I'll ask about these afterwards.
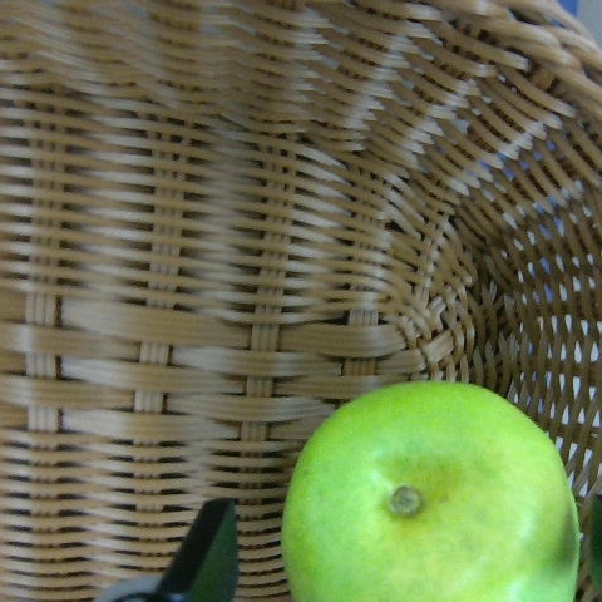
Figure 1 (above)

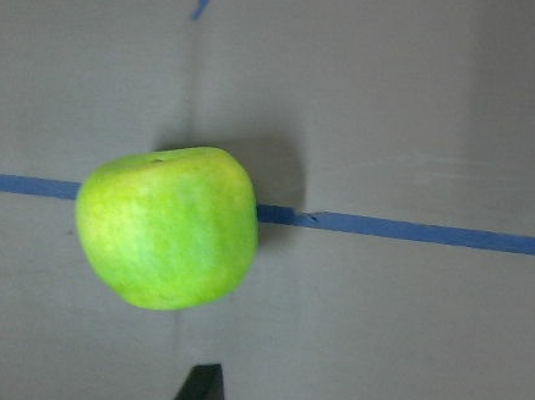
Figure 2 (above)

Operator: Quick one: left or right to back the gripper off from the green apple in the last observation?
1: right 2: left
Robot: 1
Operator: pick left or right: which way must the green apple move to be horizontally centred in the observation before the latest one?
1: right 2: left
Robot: 2
